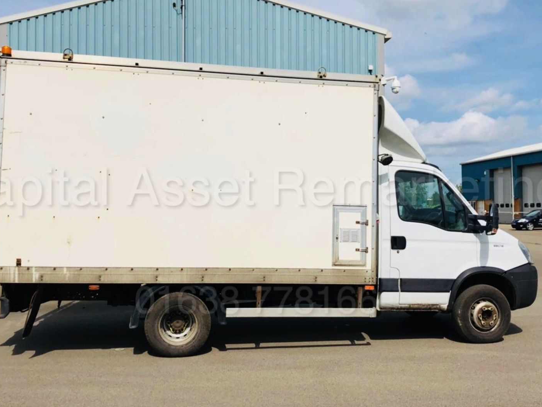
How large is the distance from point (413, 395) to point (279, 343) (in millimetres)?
2291

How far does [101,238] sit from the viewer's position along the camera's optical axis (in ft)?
20.1

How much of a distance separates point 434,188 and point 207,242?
2943 mm

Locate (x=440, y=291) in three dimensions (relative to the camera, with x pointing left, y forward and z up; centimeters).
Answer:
(-209, 693, -108)

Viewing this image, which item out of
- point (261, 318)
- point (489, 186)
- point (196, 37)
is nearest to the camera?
point (261, 318)

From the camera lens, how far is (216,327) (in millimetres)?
8075

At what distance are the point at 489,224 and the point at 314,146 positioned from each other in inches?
95.2

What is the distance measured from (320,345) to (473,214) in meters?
2.52

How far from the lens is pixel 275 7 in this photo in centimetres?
1431

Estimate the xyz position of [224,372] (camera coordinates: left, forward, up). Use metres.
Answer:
(0.49, 5.92, -1.78)

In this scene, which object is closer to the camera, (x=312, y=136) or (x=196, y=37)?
(x=312, y=136)

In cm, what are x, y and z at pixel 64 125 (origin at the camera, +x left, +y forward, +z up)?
(227, 605, 86)

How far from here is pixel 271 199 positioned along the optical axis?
252 inches

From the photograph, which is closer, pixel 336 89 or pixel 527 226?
pixel 336 89

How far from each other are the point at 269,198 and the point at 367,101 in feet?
5.44

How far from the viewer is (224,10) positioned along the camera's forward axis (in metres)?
14.2

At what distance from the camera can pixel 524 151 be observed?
5447 cm

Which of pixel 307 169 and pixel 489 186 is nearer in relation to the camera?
pixel 307 169

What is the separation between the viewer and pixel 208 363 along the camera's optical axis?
20.4ft

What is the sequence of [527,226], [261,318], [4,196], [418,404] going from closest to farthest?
[418,404] → [4,196] → [261,318] → [527,226]

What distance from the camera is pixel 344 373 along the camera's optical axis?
5.91m

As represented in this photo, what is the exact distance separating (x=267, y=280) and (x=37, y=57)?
3.56 meters

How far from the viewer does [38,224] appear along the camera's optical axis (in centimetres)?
602
